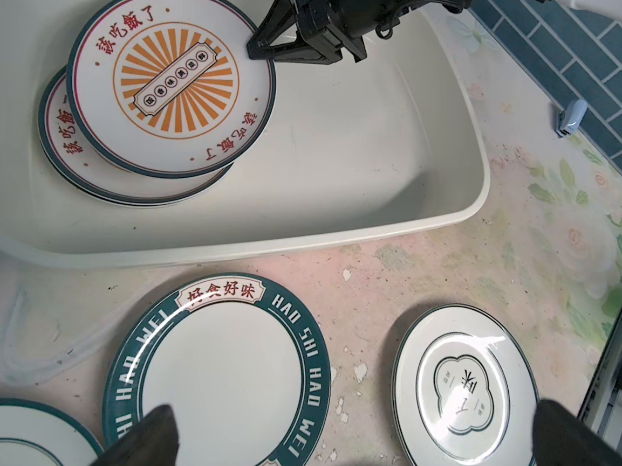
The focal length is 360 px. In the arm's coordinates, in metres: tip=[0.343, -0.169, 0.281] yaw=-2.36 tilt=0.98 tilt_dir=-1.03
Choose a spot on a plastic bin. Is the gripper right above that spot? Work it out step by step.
Plastic bin: at (241, 247)
Going straight down, the gripper lands at: (245, 414)
Gap right in the picture: about -0.026 m
Gap up in the picture: about 0.107 m
Picture right, in the arm's axes = (cos(yaw), sin(yaw)) = (cos(-2.36), sin(-2.36)) = (-0.710, -0.704)
Picture up, in the arm's axes = (-sin(yaw), cos(yaw)) = (0.704, -0.710)
Move = gap right * picture right + gap up * picture up = -0.026 * (-0.710, -0.704) + 0.107 * (0.704, -0.710) = (0.094, -0.058) m
Target = tip + move = (0.343, -0.169) + (0.094, -0.058) = (0.437, -0.227) m
Length of the move = sqrt(0.094^2 + (-0.058)^2) = 0.110 m
Lined up (within 0.02 m)? 0.110 >= 0.02, so no
